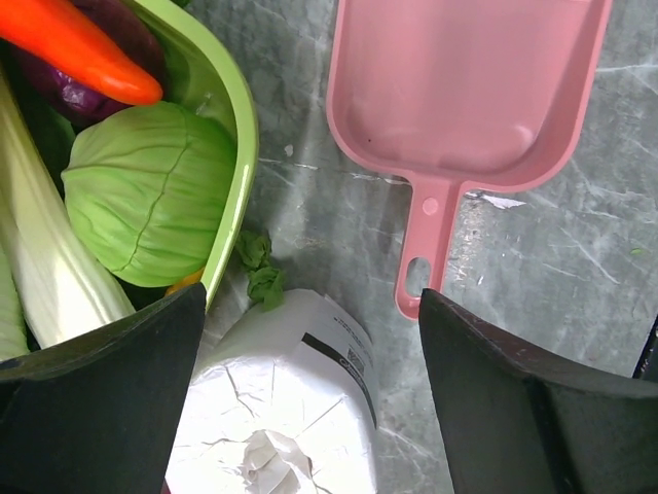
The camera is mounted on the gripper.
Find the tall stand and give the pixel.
not in this picture
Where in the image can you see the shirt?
not in view
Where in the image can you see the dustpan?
column 468, row 93
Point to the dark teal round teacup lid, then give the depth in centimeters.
not in frame
